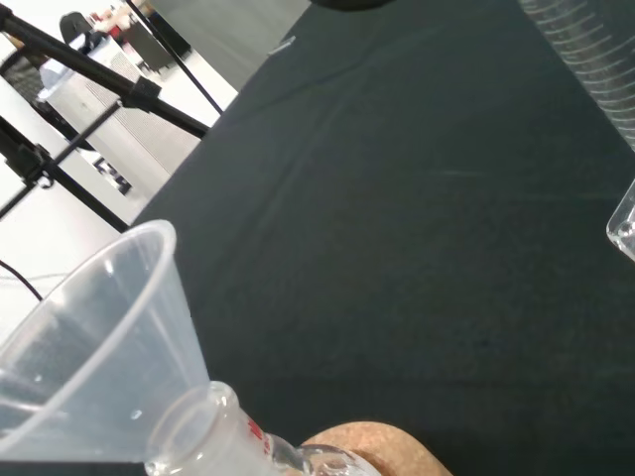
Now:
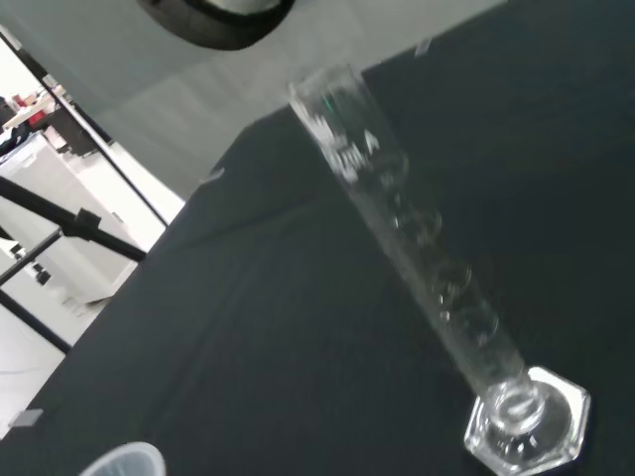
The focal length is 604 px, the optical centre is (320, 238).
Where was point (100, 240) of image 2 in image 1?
[162, 113]
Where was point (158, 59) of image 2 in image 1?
out of view
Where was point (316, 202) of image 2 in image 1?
[402, 46]
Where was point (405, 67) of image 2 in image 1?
out of view
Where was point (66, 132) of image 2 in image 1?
[142, 48]
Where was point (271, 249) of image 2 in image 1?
[348, 102]
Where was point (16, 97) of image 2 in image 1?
[93, 14]
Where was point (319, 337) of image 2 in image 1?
[409, 183]
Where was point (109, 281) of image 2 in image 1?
hidden
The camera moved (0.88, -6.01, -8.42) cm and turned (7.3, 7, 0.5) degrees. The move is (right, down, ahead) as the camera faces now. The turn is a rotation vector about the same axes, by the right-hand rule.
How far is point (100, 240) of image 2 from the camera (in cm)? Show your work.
Same point in image 1: (162, 113)
Lens distortion: small
Corrected for the turn = (162, 113) rotated by (-7.3, -7, -0.5) degrees = (83, 190)
Parallax in y = 190 - 240 = -50 px
Pixels from centre = 190 - 238 = -48 px
Depth = (focal length * move down - pixels from centre * move ahead) / parallax = (604 * (-6.01) - (-48) * (-8.42)) / (-50) = (-3630.04 - 404.16) / (-50) = -4034.2 / (-50) = 80.7 cm
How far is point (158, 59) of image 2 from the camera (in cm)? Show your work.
Same point in image 1: out of view, so can't triangulate
Depth by eye ≈ 187.1 cm
